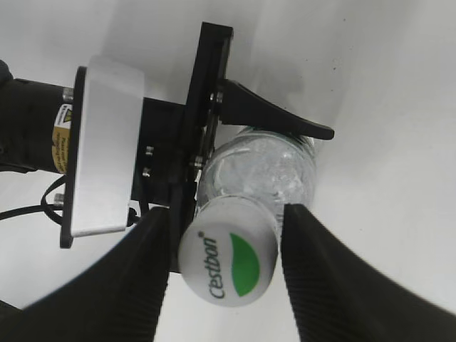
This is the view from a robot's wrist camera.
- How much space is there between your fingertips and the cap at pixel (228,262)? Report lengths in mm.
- About 16 millimetres
